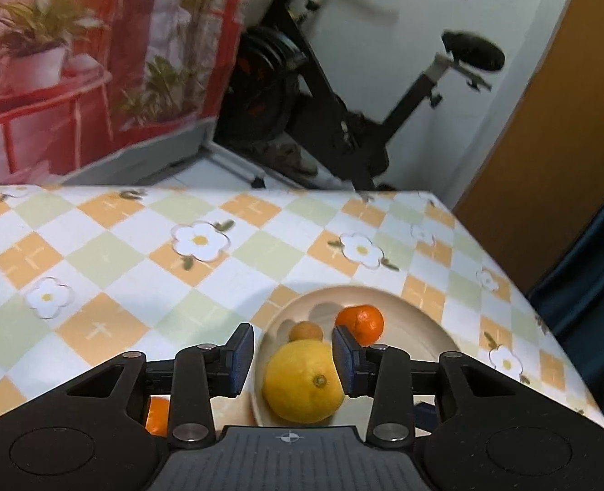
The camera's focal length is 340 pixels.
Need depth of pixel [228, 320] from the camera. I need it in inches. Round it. That's 10 inches.
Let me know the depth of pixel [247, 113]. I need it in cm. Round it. 124 centimetres or so.
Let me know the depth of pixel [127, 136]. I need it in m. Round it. About 0.85 metres.
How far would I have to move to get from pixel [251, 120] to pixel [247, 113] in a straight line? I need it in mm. 32 millimetres or so.
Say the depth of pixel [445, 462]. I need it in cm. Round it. Around 5 centimetres.
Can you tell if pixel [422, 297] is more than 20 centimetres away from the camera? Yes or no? Yes.
